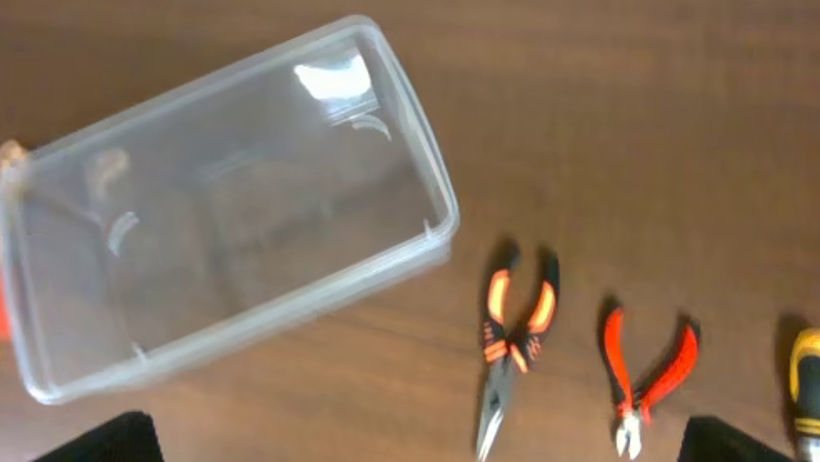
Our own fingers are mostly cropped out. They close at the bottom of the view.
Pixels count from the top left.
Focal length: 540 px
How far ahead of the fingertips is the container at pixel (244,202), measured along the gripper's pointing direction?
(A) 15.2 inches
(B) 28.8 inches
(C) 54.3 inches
A
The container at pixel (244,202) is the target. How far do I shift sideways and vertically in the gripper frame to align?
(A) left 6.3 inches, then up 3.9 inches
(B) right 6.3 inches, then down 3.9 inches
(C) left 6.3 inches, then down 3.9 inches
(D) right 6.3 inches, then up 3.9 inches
C
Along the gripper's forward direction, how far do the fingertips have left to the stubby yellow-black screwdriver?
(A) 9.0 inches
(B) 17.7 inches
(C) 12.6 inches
A
